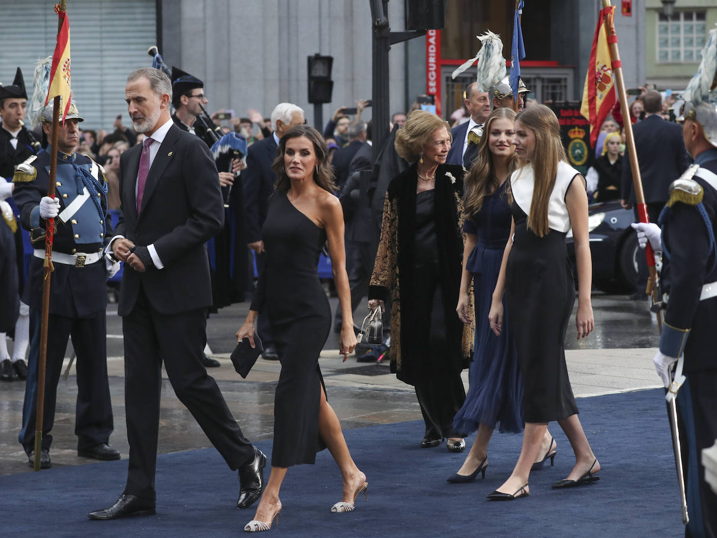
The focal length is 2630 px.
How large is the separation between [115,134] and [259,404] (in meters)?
22.1

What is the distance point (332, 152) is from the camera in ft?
100

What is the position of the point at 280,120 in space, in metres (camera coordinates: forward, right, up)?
(22.52, -0.66, 1.27)

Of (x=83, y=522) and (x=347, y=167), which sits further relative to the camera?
(x=347, y=167)

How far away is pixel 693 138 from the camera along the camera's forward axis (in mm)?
10599

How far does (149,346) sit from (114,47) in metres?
43.3

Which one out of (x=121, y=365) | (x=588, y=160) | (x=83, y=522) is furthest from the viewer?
(x=588, y=160)

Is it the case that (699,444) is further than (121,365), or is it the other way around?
(121,365)

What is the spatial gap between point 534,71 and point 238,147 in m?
35.2

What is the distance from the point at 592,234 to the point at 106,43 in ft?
81.8

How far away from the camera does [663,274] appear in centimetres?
1074

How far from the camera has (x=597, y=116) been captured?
14.3 metres

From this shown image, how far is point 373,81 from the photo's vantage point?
22.6m

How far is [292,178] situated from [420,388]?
3.32m

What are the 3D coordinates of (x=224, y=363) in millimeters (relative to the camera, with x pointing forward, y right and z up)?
(23299, -1190, -834)

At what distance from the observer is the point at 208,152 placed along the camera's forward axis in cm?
1338

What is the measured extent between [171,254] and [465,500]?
1.94 metres

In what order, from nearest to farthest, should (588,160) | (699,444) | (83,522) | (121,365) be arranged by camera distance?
(699,444) → (83,522) → (121,365) → (588,160)

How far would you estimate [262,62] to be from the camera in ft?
173

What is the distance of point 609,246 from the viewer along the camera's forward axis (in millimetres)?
32620

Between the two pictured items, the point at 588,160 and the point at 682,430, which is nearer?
the point at 682,430

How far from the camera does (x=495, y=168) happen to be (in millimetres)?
14725

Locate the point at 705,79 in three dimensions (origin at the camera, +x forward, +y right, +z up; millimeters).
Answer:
(10459, 1379, 752)
